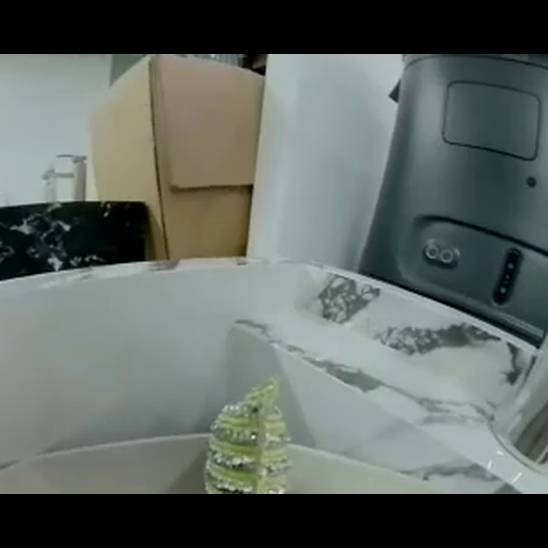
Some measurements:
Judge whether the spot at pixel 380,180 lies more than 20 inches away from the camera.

Yes.

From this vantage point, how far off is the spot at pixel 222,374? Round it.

7 inches, roughly.

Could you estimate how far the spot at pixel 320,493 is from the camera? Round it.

The spot at pixel 320,493 sits about 5 inches away.

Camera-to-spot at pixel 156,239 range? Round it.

It's 22 inches away.

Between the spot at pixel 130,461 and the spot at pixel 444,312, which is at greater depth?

The spot at pixel 444,312 sits farther back.

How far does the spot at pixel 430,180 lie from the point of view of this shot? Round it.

It's roughly 19 inches from the lens.

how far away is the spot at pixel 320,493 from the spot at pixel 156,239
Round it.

Straight line: 22 inches.

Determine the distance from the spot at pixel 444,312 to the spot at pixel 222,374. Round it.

Approximately 6 inches.

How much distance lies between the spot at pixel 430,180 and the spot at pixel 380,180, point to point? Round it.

Estimated: 18 inches.

